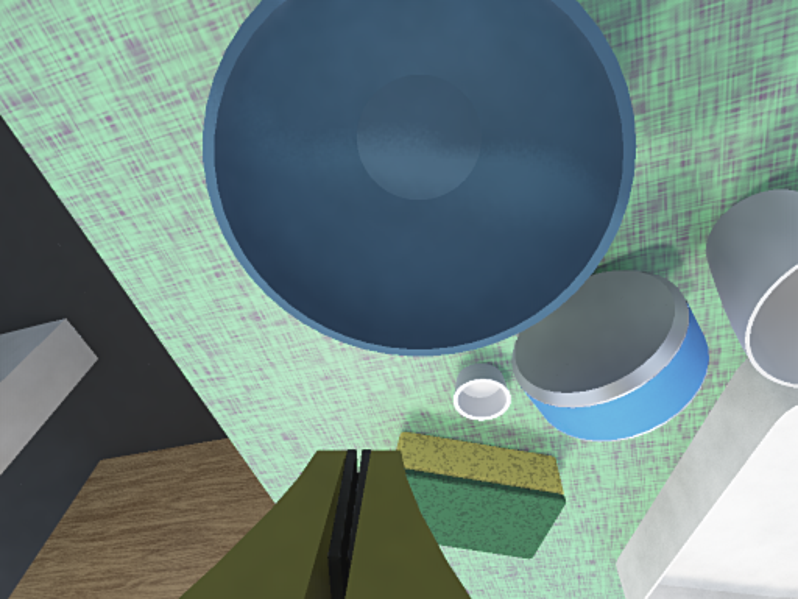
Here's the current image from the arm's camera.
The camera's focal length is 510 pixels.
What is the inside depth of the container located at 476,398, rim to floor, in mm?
15 mm.

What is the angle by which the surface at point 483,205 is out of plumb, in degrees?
57°.

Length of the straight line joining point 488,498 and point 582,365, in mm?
145 mm.

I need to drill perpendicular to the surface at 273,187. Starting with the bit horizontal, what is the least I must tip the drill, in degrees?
32°.

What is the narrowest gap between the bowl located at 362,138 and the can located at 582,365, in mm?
33 mm.

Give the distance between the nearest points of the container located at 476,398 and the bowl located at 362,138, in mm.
71 mm.

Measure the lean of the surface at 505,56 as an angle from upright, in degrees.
51°.

